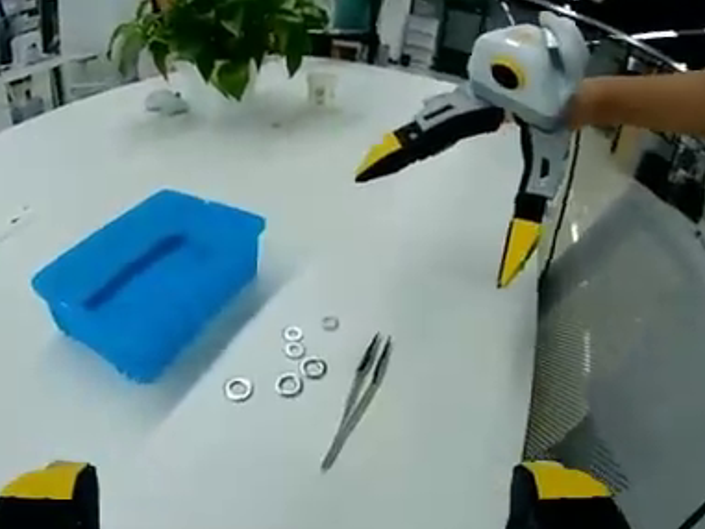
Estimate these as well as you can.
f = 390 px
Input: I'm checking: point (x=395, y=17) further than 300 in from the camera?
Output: No
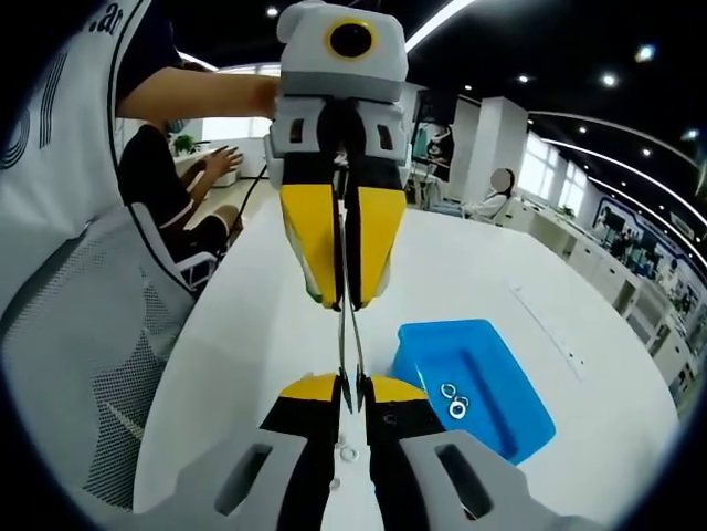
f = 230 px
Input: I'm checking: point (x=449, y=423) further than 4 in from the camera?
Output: Yes
